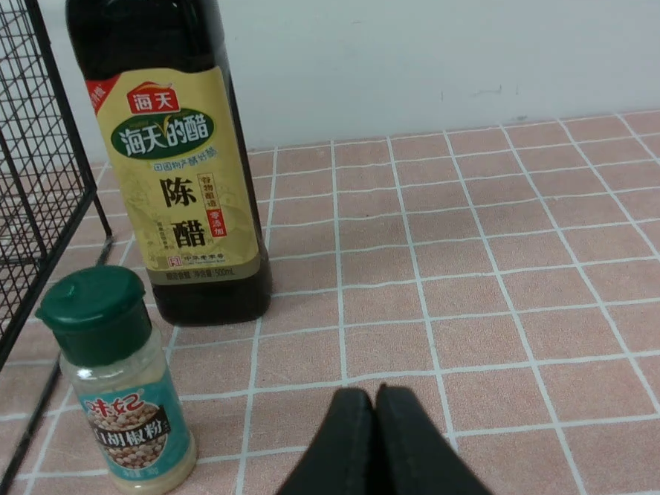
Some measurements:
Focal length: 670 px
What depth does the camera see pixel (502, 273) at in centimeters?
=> 42.8
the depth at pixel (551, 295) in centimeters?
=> 40.6
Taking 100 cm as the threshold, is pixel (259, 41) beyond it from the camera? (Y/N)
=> N.
